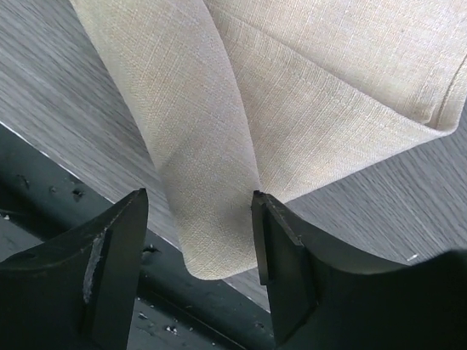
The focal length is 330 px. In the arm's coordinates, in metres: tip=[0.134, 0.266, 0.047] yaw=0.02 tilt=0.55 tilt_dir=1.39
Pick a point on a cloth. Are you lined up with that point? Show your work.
Cloth: at (270, 76)
Where the gripper would land: (200, 200)
Offset right in the picture ~ 0.038 m
Offset up in the picture ~ 0.053 m
Picture right, in the arm's axes = (cos(yaw), sin(yaw)) = (cos(0.02), sin(0.02)) = (1.000, 0.020)
Picture up, in the arm's axes = (-sin(yaw), cos(yaw)) = (-0.020, 1.000)
Move = offset right * picture right + offset up * picture up = 0.038 * (1.000, 0.020) + 0.053 * (-0.020, 1.000) = (0.037, 0.054) m
Target = tip + move = (0.134, 0.266) + (0.037, 0.054) = (0.171, 0.320) m
Distance to move = sqrt(0.037**2 + 0.054**2) = 0.065 m
Lined up (within 0.02 m)? 0.065 >= 0.02, so no
